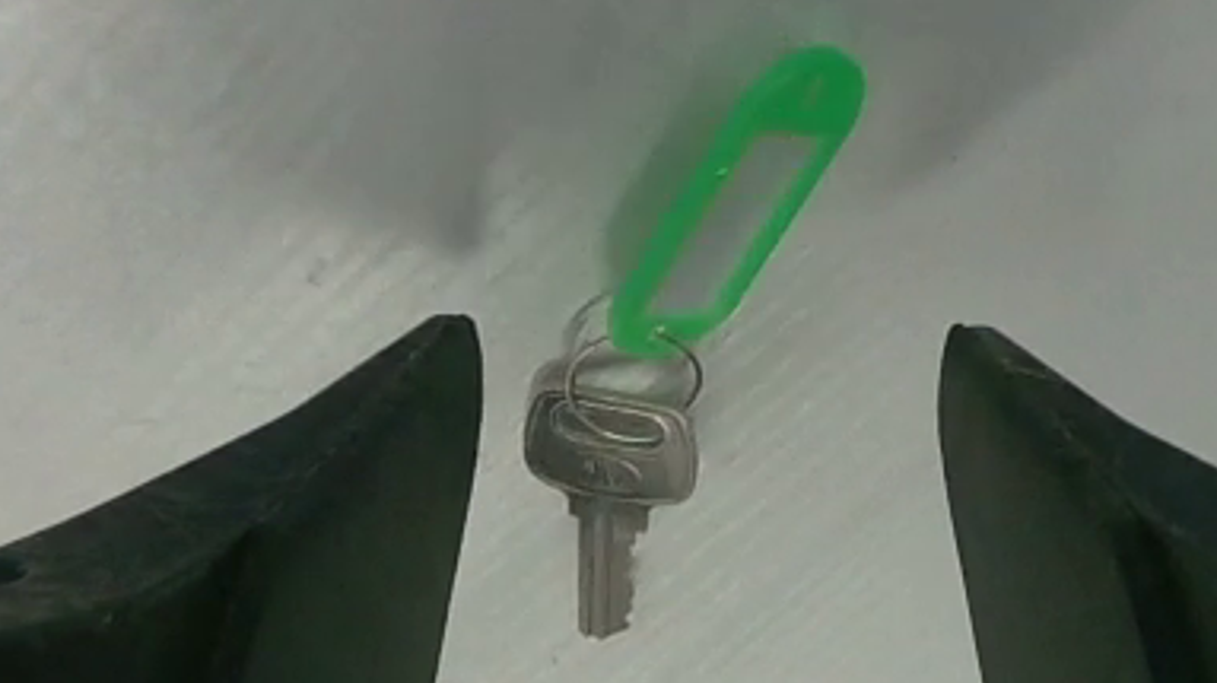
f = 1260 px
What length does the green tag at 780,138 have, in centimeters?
It's 5.0 centimeters long.
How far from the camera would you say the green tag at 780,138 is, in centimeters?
Maybe 16.1 centimeters.
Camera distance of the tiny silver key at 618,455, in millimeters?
The camera is 177 millimeters from the tiny silver key at 618,455.
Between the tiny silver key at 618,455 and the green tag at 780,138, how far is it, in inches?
Approximately 2.1 inches.
